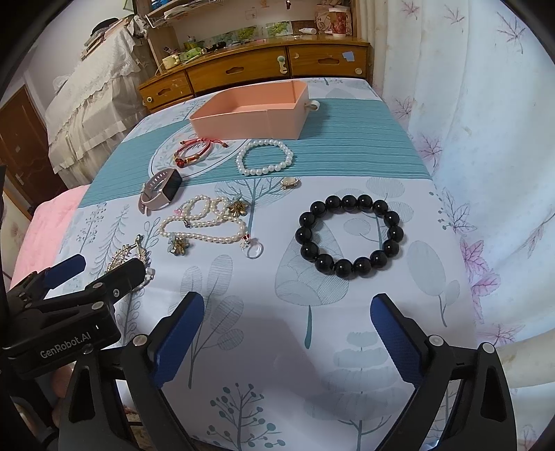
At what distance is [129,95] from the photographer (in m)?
0.79

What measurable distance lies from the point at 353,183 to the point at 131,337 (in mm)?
285

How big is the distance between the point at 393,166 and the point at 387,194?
5.2 cm

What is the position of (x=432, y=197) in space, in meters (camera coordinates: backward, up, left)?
(-0.196, 0.046, -0.163)

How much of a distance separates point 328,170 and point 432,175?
28.8 cm

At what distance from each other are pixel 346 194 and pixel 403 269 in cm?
9.5

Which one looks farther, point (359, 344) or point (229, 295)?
point (229, 295)

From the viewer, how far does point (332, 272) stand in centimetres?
16.8

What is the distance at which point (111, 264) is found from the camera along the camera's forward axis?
0.21 m

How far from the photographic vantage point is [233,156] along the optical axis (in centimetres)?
27.1

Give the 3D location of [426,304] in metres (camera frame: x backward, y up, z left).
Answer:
(-0.143, -0.054, -0.115)

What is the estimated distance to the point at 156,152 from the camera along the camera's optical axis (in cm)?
32.9

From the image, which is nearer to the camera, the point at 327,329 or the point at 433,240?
the point at 327,329

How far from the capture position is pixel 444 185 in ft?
1.03

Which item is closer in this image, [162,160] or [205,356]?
[205,356]

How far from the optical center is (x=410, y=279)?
157 mm

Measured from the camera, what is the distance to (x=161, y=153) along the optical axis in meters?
0.32

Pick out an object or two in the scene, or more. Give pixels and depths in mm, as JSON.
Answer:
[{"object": "open pink cardboard box", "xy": [250, 116], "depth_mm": 254}]
